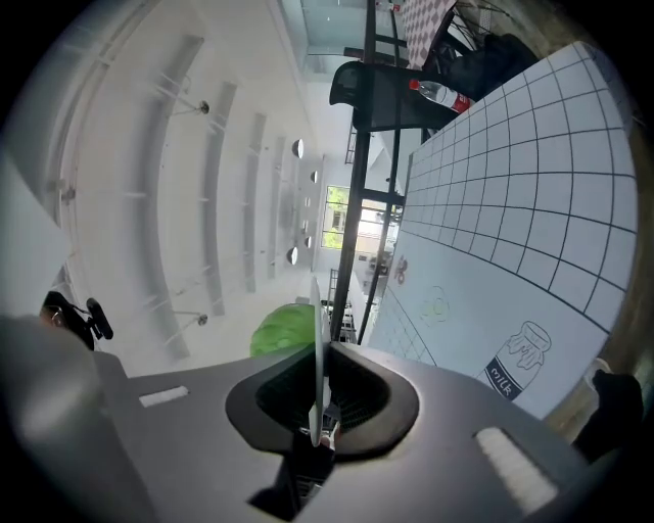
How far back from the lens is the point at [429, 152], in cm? 45.8 centimeters
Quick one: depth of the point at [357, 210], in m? 0.831 meters
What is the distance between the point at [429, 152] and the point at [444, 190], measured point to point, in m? 0.208 meters
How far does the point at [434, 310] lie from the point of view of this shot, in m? 0.399 meters
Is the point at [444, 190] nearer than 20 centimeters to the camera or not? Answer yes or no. no
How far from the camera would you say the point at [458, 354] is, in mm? 266 millimeters
